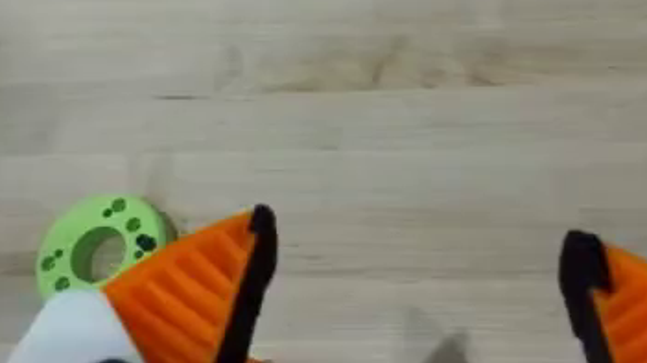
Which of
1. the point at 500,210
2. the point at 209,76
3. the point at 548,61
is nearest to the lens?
the point at 500,210

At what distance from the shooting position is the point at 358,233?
0.437 metres

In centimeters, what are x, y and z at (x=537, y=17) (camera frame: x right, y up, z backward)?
(15.1, 11.6, -46.6)

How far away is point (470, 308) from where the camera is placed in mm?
398

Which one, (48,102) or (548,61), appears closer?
(548,61)

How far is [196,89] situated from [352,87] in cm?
11.8

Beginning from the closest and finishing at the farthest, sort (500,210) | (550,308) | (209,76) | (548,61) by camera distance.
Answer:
(550,308)
(500,210)
(548,61)
(209,76)

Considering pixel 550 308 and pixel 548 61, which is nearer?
pixel 550 308

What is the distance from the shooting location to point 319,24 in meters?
0.511

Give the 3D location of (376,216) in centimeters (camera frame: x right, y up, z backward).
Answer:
(3.5, -2.3, -43.8)

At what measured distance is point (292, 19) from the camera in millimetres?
519

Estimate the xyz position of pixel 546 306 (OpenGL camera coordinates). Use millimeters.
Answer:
(132, -75, -386)

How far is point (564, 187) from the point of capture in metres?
0.412

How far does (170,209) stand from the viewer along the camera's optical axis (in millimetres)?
480

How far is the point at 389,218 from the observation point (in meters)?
0.435

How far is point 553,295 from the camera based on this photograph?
0.387 meters

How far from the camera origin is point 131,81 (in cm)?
53.3

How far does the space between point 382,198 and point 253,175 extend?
0.305ft

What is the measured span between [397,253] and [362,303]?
38 mm

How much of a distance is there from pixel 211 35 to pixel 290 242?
0.603 feet

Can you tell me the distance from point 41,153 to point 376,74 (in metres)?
0.254

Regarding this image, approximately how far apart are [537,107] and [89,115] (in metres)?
0.328

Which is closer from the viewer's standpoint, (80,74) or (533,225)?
(533,225)
